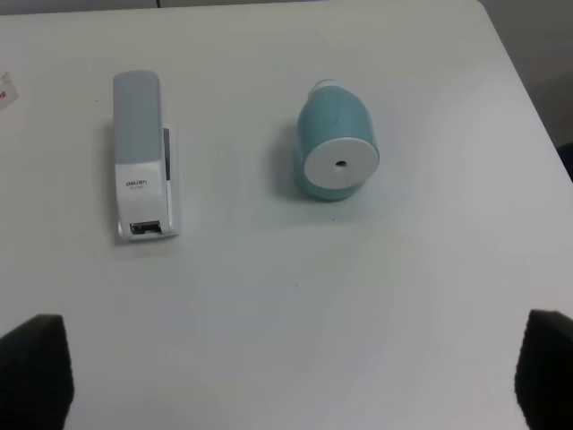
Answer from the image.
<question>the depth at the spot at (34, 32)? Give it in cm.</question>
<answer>Around 61.8 cm.</answer>
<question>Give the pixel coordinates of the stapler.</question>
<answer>(140, 167)</answer>
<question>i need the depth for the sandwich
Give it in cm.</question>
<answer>Not in view.</answer>
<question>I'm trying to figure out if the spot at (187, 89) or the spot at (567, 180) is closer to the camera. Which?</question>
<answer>The spot at (567, 180).</answer>
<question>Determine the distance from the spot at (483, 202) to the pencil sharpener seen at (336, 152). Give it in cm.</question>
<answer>Around 15.2 cm.</answer>
